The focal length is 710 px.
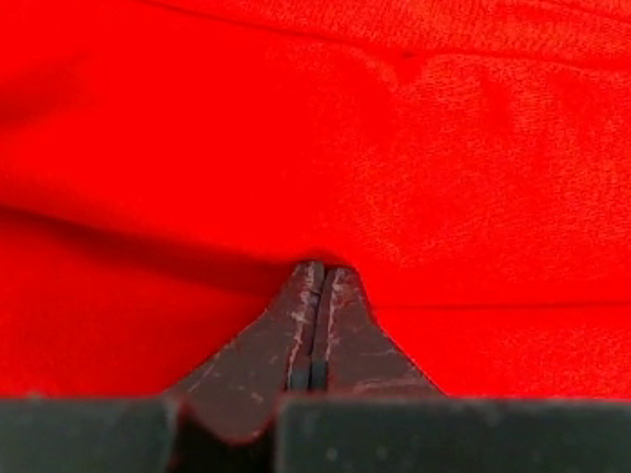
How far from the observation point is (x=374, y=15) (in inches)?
5.80

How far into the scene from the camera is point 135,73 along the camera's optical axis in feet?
0.50

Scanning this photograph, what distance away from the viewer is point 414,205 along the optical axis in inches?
5.86

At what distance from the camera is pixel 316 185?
0.489 ft

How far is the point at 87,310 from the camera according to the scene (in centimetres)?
15.5

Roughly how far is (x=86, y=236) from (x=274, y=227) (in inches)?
1.62

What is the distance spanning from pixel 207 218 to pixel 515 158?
0.216 feet

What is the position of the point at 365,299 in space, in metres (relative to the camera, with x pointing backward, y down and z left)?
(-0.124, 0.011, -0.009)

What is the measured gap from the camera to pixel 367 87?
5.88 inches

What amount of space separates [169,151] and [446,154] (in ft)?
0.19

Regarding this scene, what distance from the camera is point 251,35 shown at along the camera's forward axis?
0.15 metres

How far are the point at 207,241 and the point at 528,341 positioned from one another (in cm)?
7.2

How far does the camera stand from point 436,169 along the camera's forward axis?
14.9 cm

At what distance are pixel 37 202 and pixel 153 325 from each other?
0.04m

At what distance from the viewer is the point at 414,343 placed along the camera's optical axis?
151 millimetres

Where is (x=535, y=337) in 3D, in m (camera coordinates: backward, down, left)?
(-0.155, 0.022, -0.048)

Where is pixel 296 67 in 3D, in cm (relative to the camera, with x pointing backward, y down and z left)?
(-15.0, -3.6, 0.4)

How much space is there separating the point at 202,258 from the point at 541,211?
0.07m
